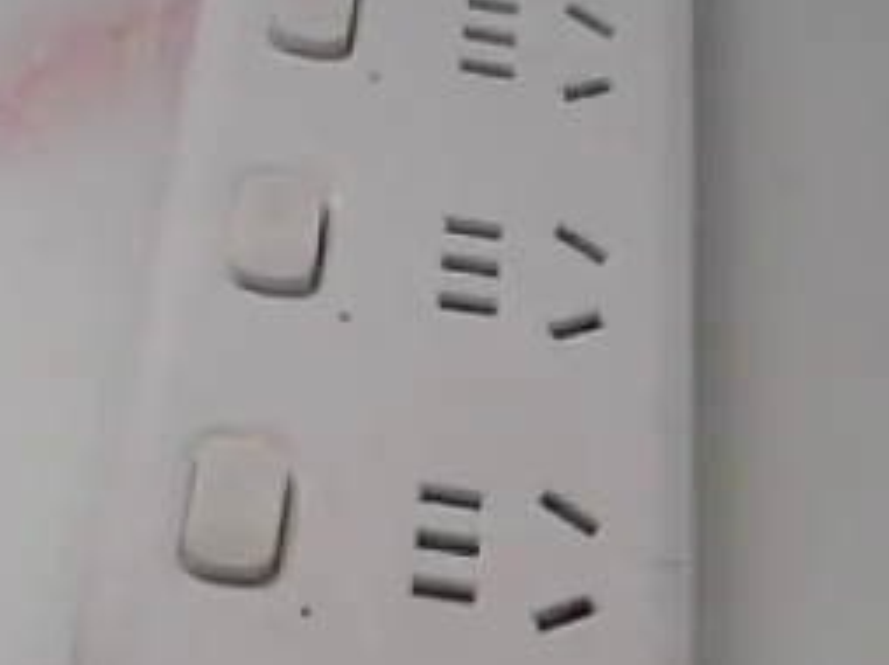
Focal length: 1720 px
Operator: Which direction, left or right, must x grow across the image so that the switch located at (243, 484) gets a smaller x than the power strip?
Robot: Right.
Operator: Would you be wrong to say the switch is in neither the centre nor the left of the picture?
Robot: Yes.
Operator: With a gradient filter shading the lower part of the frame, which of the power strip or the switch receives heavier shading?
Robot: The power strip.
